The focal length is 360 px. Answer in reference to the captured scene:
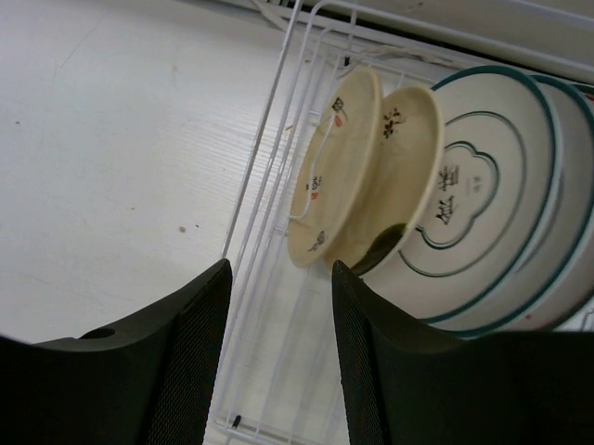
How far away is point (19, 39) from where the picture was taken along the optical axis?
1.230ft

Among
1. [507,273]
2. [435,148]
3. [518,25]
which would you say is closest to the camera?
[507,273]

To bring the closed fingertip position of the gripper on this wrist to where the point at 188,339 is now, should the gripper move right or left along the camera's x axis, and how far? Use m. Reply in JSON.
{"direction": "left", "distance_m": 0.021}

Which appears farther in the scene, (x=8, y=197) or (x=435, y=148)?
(x=8, y=197)

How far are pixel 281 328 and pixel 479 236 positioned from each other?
20.7 cm

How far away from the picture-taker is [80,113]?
0.370 metres

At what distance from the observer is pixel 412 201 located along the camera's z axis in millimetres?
223

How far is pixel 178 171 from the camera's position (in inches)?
14.29

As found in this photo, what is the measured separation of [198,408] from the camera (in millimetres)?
99

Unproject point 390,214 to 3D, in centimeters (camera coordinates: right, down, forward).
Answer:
(6.3, -0.9, 24.7)

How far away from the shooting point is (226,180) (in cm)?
36.0

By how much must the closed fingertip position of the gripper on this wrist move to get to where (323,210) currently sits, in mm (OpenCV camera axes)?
(25, -29, 118)

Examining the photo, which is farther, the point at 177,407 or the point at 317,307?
the point at 317,307

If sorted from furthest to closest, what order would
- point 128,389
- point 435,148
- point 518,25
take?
1. point 518,25
2. point 435,148
3. point 128,389

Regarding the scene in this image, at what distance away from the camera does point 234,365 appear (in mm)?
358

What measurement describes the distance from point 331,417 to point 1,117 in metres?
0.456

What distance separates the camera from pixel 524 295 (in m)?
0.184

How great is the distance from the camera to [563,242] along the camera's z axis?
17.4 centimetres

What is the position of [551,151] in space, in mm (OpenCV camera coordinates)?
(128, -39, 181)

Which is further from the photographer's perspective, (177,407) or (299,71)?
(299,71)

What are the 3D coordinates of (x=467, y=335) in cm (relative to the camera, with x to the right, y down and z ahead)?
(10.0, 6.3, 21.3)

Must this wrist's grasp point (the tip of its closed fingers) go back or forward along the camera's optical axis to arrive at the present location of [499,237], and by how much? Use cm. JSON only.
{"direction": "forward", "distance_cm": 5.3}

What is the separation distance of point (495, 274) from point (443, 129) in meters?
0.086

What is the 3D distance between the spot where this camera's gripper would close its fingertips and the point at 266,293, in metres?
0.213

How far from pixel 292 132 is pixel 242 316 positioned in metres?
0.187

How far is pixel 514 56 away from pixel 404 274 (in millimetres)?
230

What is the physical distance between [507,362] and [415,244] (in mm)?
245
